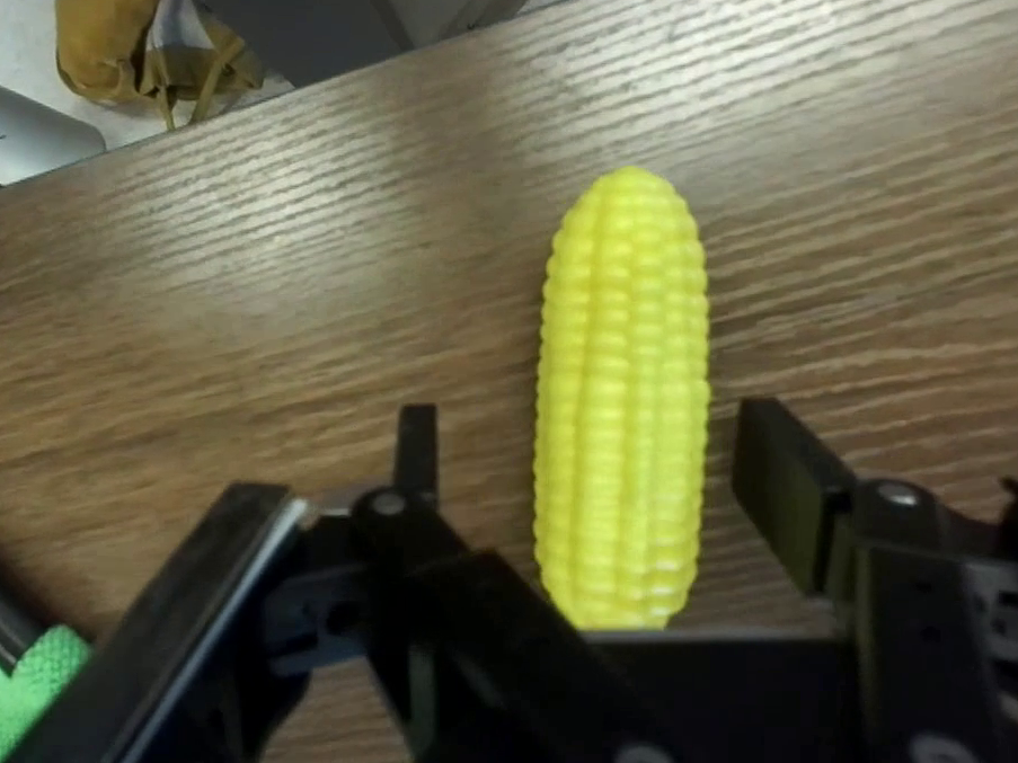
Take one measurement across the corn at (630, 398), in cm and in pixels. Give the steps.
Real size ~ 3.7 cm
Edges: (535, 394), (711, 402)
Size in pixels = sqrt((711 - 535)**2 + (402 - 394)**2) = 176 px
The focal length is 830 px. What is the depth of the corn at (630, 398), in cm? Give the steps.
Depth = focal length * real size / size in pixels = 830 * 3.7 / 176 = 17.4 cm
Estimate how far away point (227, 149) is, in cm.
20.6
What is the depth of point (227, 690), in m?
0.09
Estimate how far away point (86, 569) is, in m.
0.22
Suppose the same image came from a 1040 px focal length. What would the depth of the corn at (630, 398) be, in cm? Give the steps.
Depth = focal length * real size / size in pixels = 1040 * 3.7 / 176 = 21.9 cm
